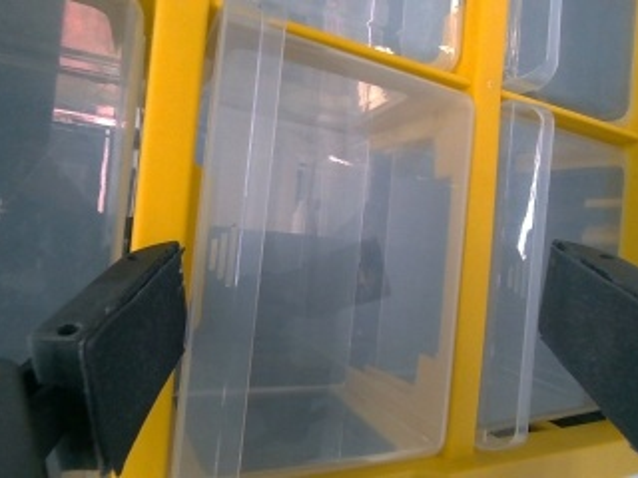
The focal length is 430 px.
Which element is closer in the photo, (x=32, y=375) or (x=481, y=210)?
(x=32, y=375)

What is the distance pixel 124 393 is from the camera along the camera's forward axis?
67 millimetres

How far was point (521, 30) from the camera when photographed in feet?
0.468

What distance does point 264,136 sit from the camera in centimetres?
10.5

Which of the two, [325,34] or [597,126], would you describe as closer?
[325,34]

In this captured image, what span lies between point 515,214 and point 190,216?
4.04 inches

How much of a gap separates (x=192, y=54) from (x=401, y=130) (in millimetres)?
63

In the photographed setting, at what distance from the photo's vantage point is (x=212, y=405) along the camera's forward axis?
101mm

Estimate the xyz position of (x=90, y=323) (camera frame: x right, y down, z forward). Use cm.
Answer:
(-3.2, 1.2, 6.1)

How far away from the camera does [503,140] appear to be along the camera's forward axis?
14.1 cm

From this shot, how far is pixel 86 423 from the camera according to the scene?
6.0 centimetres

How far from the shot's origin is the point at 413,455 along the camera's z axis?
12.9 centimetres

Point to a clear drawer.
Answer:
(325, 269)

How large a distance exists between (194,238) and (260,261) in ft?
0.055

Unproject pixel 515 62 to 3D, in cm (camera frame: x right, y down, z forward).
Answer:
(6.5, -5.8, 14.2)

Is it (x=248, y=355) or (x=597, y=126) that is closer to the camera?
(x=248, y=355)

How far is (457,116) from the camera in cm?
13.7

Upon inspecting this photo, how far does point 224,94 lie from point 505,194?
9.4 cm
